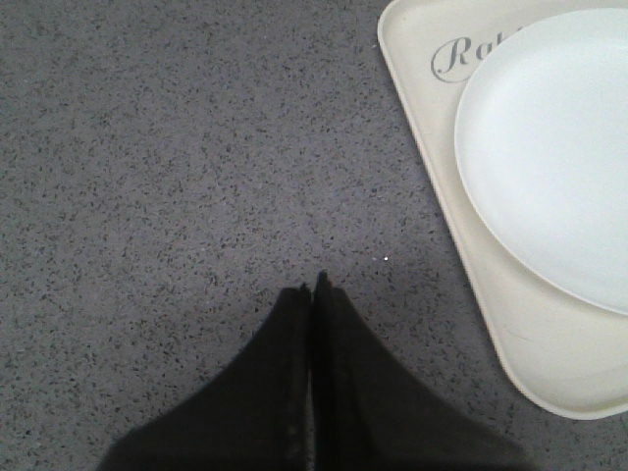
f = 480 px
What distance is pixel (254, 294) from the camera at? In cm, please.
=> Pixel (254, 294) sits about 26.1 centimetres away.
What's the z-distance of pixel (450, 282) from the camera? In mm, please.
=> Close to 255 millimetres.
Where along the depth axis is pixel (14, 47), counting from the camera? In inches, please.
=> That's 13.8 inches.
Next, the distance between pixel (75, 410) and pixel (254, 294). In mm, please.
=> About 105 millimetres, straight-line.
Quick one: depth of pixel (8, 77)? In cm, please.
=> 33.9 centimetres or so.
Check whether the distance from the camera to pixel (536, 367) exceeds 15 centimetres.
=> yes
